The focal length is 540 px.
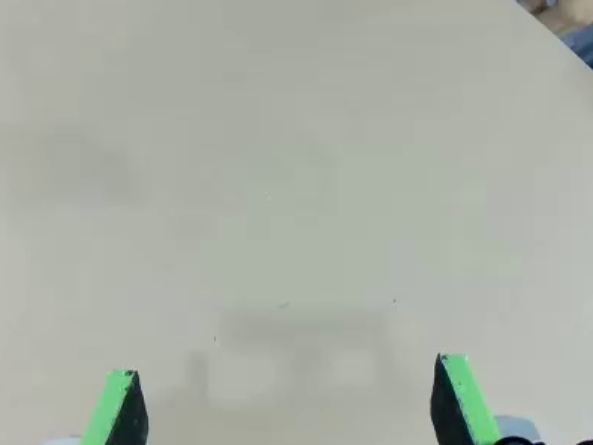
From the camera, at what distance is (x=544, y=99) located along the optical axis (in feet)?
1.02

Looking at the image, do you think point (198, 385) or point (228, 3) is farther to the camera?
point (228, 3)

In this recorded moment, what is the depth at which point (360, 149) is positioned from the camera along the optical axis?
283mm

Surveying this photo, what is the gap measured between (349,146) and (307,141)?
2.3 cm

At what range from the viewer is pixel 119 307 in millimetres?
250

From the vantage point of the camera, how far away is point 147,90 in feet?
0.88

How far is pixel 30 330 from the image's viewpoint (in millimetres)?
240

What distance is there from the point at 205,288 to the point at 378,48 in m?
0.16

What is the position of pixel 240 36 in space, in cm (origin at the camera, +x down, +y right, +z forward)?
(-10.1, -3.0, 28.2)

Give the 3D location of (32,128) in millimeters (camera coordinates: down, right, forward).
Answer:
(-49, -137, 256)

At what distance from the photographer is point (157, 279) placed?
255 millimetres

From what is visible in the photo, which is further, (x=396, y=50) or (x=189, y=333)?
(x=396, y=50)

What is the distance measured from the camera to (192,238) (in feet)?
0.86

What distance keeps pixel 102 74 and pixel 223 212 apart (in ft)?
0.32

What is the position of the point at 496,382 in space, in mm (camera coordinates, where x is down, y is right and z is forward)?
(88, 111, 276)

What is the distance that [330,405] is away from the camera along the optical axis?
260mm

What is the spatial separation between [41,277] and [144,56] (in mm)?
128

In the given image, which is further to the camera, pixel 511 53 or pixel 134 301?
pixel 511 53

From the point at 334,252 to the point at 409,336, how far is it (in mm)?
59

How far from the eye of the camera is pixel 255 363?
257 millimetres

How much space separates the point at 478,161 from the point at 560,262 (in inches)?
3.11
